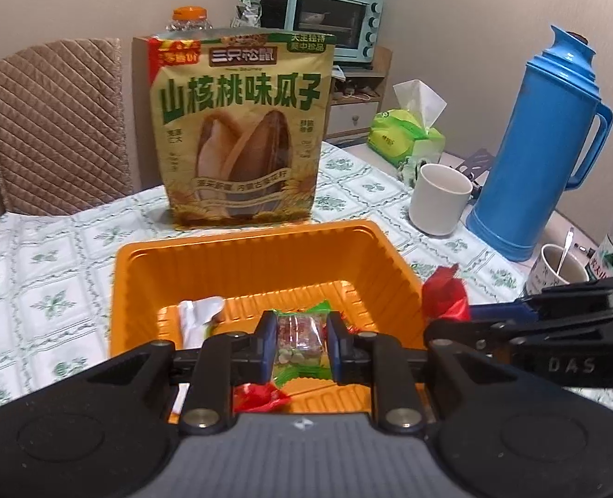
I'm trying to tell which is farther from the camera, the blue thermos @ (539, 141) or the green-wrapped candy @ (300, 341). Return JSON. -> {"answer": "blue thermos"}
I'm trying to tell which is farther from the camera, the orange tray @ (261, 261) or the white wrapper @ (199, 317). Return JSON. -> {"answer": "orange tray"}
I'm trying to tell which is farther from the camera, the spot at pixel (475, 47) or the tabletop @ (57, 275). Return JSON. -> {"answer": "spot at pixel (475, 47)"}
I'm trying to tell which is farther from the camera, the spot at pixel (467, 35) or the spot at pixel (409, 328). Return JSON. -> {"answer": "spot at pixel (467, 35)"}
Depth reading at the sunflower seed bag @ (243, 127), in mm? Return JSON. -> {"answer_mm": 351}
The spot at pixel (161, 254) nearer to the lens than the spot at pixel (201, 170)? Return JSON. -> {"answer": true}
quick q: the spot at pixel (537, 65) under 200 millimetres from the cam? Return JSON. -> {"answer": false}
What's the range from the camera to the spot at pixel (262, 192), in mm? Return JSON. -> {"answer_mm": 421}
